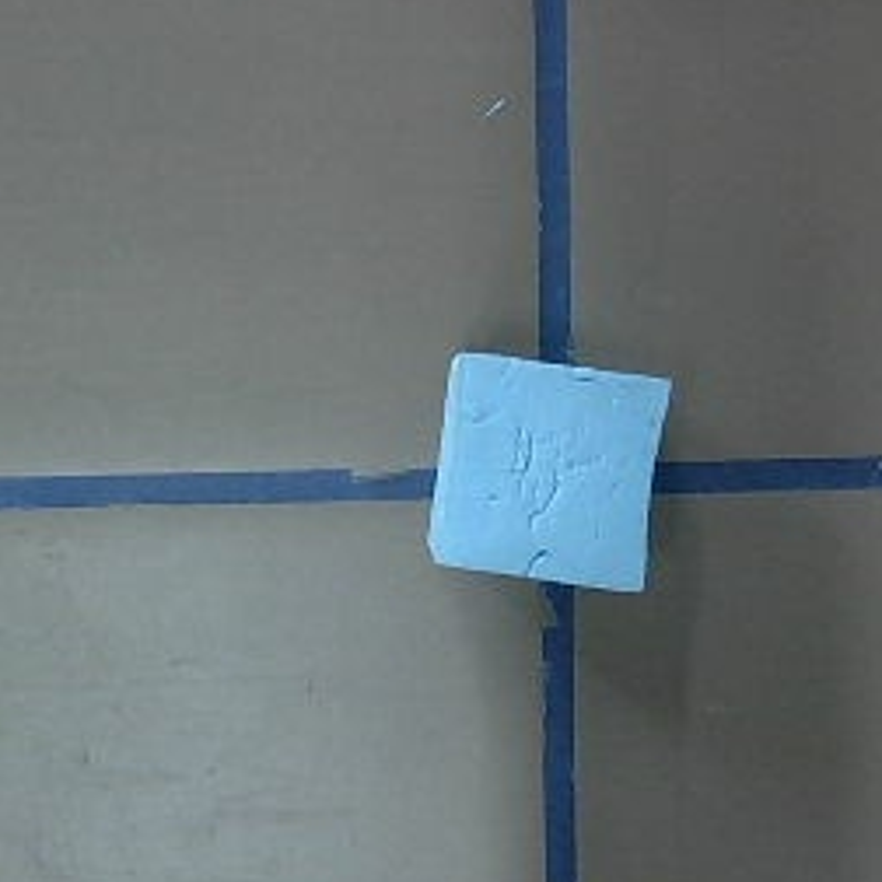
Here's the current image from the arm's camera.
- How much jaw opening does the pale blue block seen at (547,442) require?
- 5.8 cm
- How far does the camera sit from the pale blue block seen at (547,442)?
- 44.5 cm
